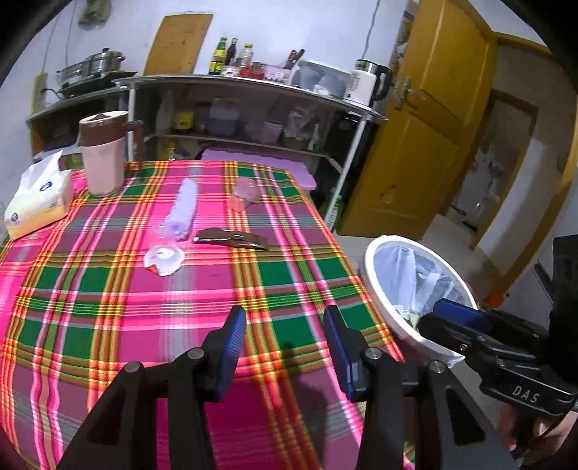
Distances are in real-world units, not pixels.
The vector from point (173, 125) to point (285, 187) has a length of 38 in.
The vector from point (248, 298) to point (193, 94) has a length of 46 in.
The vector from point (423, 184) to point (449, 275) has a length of 43 in.
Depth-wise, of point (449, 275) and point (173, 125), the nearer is point (449, 275).
